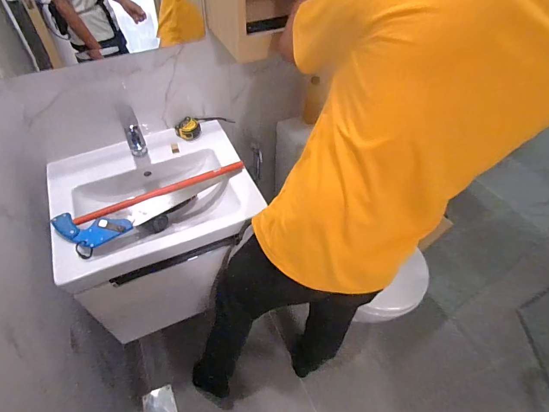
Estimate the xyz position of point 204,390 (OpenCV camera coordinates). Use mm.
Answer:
(-296, 770, 1350)

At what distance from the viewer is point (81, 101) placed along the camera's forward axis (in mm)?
934

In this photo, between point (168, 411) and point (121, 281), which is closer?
point (121, 281)

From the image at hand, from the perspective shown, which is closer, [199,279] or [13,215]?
[13,215]

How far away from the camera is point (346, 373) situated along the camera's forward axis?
1.413 metres

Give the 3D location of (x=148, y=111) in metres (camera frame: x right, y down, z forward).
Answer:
(-0.403, -0.301, 1.007)

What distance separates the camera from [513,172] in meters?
1.962

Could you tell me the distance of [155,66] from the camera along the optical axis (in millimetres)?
931

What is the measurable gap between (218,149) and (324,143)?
489 millimetres

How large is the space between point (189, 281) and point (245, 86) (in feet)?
2.372

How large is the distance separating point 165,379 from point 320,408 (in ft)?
2.138

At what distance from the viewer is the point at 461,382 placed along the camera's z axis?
4.747 feet

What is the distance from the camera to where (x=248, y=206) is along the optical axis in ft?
2.885

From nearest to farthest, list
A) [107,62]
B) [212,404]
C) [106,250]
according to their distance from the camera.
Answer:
[106,250]
[107,62]
[212,404]

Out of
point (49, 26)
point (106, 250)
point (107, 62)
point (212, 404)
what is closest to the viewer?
point (106, 250)

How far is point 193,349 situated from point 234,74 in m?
1.113

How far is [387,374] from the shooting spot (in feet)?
4.585

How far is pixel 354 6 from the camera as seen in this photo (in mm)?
496

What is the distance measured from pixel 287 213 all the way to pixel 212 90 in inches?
23.14

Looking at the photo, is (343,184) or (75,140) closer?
(343,184)

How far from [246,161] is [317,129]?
2.204 feet

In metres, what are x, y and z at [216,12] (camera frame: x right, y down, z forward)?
(-0.142, -0.466, 0.781)

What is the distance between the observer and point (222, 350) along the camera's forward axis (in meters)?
1.413
